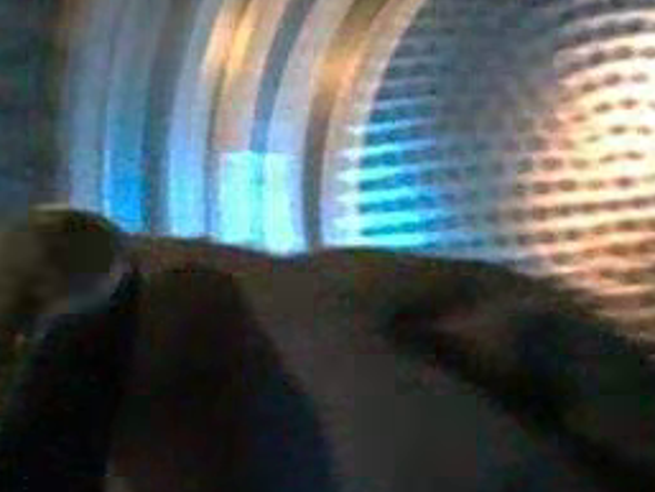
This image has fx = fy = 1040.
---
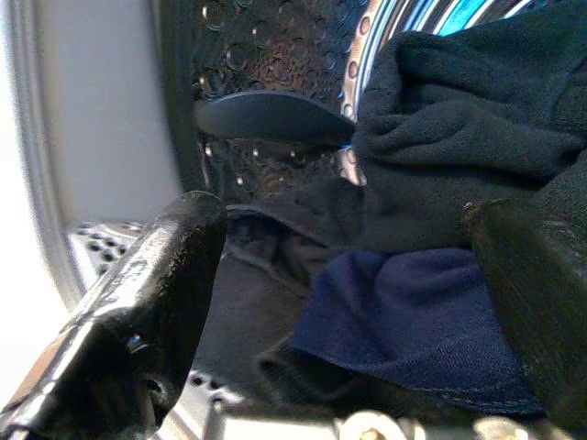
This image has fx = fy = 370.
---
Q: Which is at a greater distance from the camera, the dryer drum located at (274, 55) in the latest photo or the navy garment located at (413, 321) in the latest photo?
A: the dryer drum
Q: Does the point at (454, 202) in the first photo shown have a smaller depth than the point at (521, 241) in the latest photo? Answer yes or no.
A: no
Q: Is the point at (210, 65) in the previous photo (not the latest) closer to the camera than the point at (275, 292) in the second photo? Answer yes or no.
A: no
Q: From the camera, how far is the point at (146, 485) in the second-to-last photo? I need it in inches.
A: 3.5 inches
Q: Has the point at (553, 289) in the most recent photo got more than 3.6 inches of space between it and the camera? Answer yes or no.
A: no
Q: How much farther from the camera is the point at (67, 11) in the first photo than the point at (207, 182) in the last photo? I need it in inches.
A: 9.9 inches
